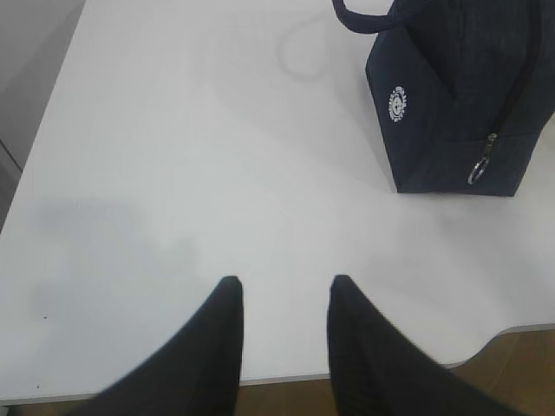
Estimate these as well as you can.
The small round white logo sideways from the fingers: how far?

Right by 11.2 centimetres.

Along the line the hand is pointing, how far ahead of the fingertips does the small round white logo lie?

Approx. 31.5 centimetres.

